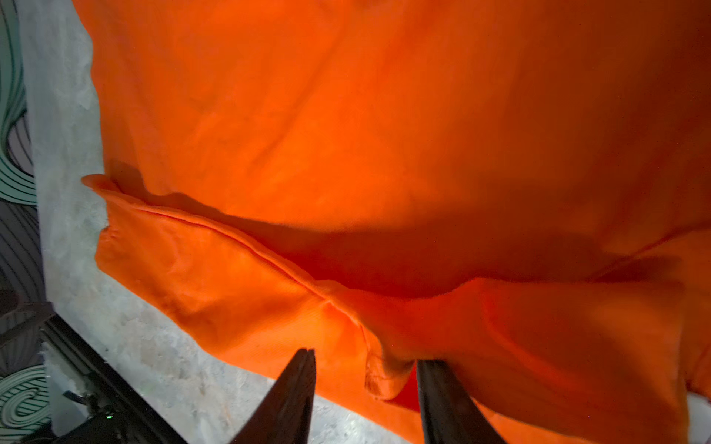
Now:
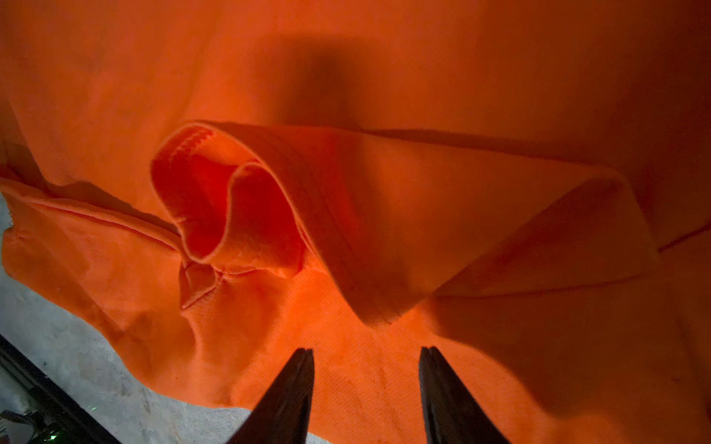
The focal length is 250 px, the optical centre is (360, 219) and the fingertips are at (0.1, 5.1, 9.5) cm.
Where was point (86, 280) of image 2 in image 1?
[171, 272]
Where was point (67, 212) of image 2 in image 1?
[164, 216]
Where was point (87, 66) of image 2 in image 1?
[198, 107]
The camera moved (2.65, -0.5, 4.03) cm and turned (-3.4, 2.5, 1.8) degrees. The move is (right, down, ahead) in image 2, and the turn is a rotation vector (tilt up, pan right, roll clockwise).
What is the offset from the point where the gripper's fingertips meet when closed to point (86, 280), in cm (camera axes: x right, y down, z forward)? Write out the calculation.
Match in image 1: (171, 272)
Lens distortion: small
Without the rotation = (171, 272) rotated by (3.4, -2.5, -1.8) degrees = (157, 264)
Disparity in x = 157 - 86 = 71 px
Pixels from centre = 157 - 360 = -203 px
Depth = (focal length * move right - pixels from centre * move ahead) / disparity = (250 * 2.65 - (-203) * 4.03) / 71 = (662.5 - (-818.09)) / 71 = 1480.59 / 71 = 20.9 cm
Right of the camera ~ -23.0 cm
Down from the camera ~ 4.8 cm
Offset = (right, down, depth) - fingertips = (-23.0, 4.8, 20.9) - (0.1, 5.1, 9.5) = (-23.1, -0.3, 11.4) cm
Between the fingers? no
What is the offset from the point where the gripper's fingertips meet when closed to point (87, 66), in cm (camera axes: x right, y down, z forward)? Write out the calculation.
Match in image 1: (198, 107)
Lens distortion: small
Without the rotation = (198, 107) rotated by (3.4, -2.5, -1.8) degrees = (173, 91)
Disparity in x = 173 - 87 = 86 px
Pixels from centre = 173 - 360 = -187 px
Depth = (focal length * move right - pixels from centre * move ahead) / disparity = (250 * 2.65 - (-187) * 4.03) / 86 = (662.5 - (-753.61)) / 86 = 1416.11 / 86 = 16.5 cm
Right of the camera ~ -18.2 cm
Down from the camera ~ -9.5 cm
Offset = (right, down, depth) - fingertips = (-18.2, -9.5, 16.5) - (0.1, 5.1, 9.5) = (-18.3, -14.6, 7.0) cm
Between the fingers? no
